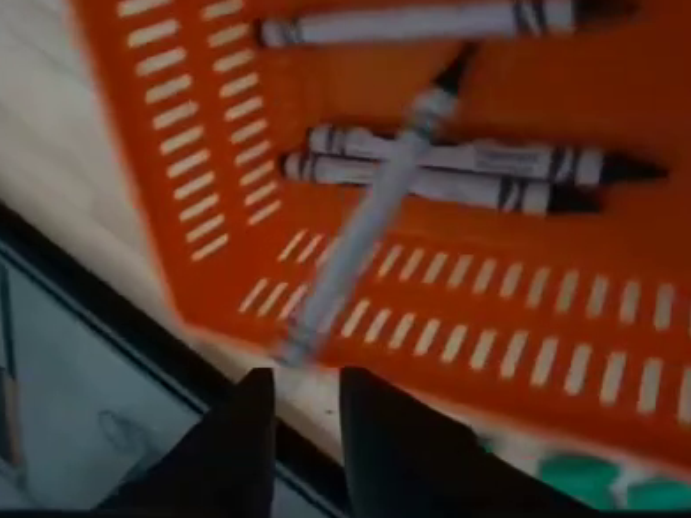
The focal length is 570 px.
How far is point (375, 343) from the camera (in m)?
0.152
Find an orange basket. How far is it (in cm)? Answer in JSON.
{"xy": [615, 327], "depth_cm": 13.6}
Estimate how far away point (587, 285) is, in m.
0.147
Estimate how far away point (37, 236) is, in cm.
31.6
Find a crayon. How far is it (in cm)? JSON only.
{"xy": [548, 13], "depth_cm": 12.1}
